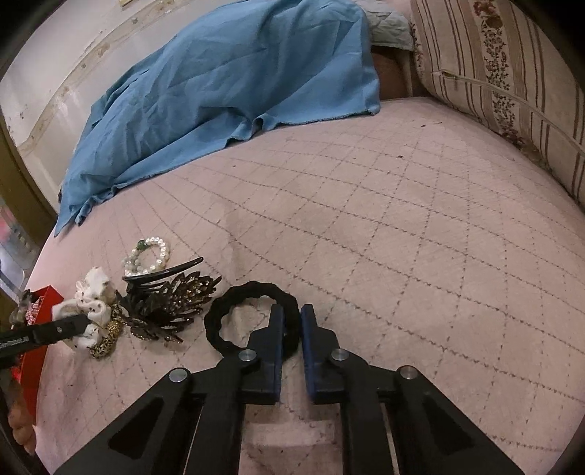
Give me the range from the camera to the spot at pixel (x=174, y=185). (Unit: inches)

It's roughly 12.4 inches from the lens.

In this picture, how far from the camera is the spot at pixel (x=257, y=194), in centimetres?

Estimated at 22.6 centimetres.

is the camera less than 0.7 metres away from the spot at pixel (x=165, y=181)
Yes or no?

Yes.

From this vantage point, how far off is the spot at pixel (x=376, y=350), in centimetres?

Roughly 10.1 centimetres.

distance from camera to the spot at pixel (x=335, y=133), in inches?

Roughly 11.1 inches from the viewpoint.

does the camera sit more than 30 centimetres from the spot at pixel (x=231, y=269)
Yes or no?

No.

